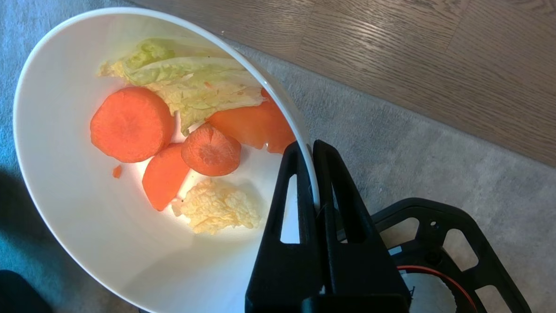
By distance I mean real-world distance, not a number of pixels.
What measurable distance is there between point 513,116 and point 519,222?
0.801 feet

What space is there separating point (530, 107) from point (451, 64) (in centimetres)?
18.8

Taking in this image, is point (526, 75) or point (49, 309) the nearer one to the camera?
point (526, 75)

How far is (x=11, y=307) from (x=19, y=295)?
0.153ft

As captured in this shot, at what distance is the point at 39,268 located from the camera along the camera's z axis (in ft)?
3.193

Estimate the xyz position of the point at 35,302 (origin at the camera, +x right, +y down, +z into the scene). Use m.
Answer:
(-0.768, 0.464, 0.961)

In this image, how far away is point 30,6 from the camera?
2.558ft

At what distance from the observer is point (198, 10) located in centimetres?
70.1

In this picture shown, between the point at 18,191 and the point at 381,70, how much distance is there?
1.079 meters

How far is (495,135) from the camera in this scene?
63.9 cm

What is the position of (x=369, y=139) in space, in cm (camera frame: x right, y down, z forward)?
(21.0, -3.9, 68.9)

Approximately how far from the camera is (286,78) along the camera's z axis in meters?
0.693

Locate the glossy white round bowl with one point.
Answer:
(79, 215)

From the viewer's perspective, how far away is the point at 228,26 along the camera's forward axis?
697 mm

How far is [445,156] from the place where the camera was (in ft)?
2.187

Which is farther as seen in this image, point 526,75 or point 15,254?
point 15,254

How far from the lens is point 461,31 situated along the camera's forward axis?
61.2 centimetres

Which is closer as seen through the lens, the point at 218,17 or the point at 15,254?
the point at 218,17
